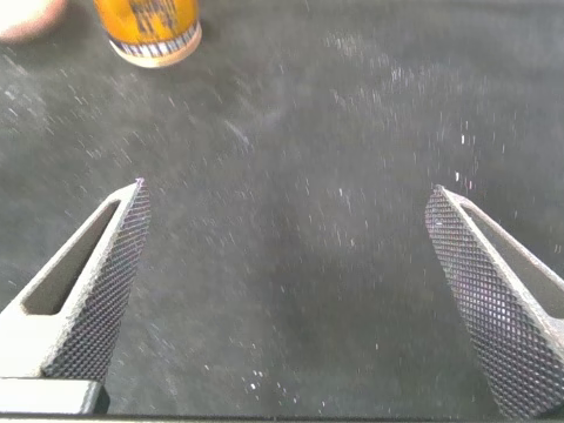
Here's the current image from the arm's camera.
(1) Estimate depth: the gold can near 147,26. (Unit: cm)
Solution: Approximately 23.0 centimetres.
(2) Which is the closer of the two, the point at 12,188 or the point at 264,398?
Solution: The point at 264,398.
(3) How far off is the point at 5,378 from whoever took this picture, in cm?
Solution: Approximately 6.4 centimetres.
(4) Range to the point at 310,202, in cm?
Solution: Approximately 21.8 centimetres.
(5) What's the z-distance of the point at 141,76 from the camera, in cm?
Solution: Approximately 24.9 centimetres.
